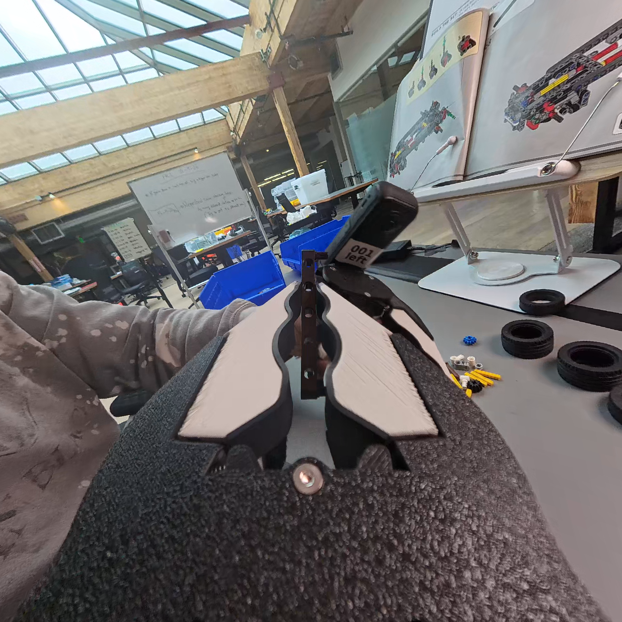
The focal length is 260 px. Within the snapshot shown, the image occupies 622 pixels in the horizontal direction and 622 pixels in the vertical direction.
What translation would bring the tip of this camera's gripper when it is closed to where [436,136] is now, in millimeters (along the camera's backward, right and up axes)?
(-236, 186, 245)

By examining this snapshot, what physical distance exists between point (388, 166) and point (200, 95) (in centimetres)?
589.7

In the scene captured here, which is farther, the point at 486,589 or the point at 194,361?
the point at 194,361

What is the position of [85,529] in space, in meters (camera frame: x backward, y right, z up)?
(-0.048, -0.041, -0.040)

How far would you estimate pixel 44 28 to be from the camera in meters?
4.956

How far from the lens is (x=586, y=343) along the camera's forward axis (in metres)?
0.238

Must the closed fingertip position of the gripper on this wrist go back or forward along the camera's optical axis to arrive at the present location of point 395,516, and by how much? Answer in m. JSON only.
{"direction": "back", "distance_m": 0.106}

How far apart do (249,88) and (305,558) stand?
657.6 centimetres

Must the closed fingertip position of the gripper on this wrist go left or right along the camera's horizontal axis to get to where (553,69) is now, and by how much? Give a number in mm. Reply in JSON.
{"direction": "right", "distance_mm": 244}

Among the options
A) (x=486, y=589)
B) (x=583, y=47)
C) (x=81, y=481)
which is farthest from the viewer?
(x=81, y=481)

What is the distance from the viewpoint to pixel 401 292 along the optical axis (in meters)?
0.506

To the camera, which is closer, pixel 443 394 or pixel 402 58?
pixel 443 394

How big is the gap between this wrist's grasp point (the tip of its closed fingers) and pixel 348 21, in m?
6.631

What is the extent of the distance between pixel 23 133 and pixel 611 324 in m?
6.616

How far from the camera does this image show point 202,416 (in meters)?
0.068

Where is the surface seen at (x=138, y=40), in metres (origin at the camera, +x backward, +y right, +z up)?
(-4.188, -2.773, 4.349)

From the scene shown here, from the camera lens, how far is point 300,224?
9.237ft

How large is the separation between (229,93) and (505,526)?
6.474 meters

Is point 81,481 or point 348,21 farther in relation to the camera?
point 348,21

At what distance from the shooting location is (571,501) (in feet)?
0.548

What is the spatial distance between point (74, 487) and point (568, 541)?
1.411 feet

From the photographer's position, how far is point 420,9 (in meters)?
3.436

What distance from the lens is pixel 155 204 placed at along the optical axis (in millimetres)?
2297

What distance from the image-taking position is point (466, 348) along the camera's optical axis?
316 mm

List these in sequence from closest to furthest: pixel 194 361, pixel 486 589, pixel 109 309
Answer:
pixel 486 589 → pixel 194 361 → pixel 109 309

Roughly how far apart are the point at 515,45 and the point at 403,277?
1.166 ft

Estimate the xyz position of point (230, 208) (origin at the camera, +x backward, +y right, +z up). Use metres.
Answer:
(-2.531, -0.778, 0.994)
